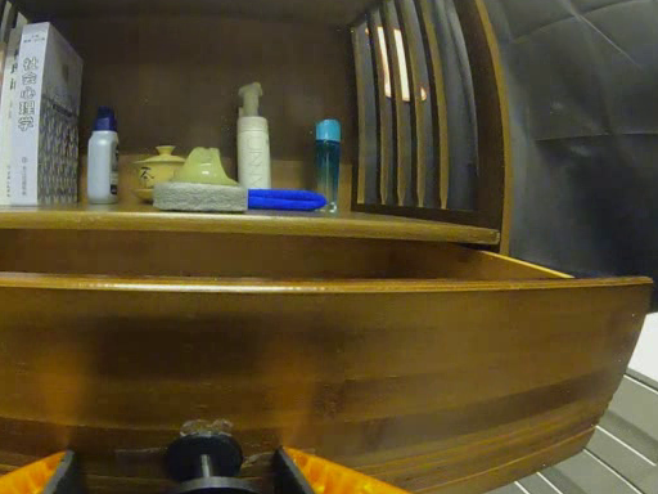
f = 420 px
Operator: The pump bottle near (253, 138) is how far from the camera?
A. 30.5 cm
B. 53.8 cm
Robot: B. 53.8 cm
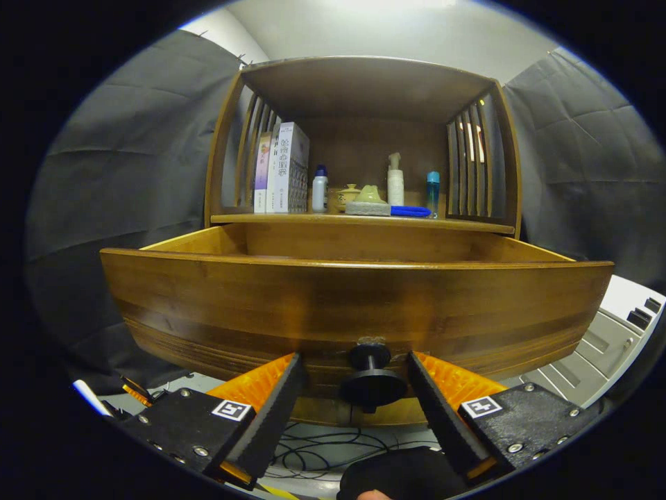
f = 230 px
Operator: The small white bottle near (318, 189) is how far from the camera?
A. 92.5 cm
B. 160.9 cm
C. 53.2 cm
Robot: C. 53.2 cm
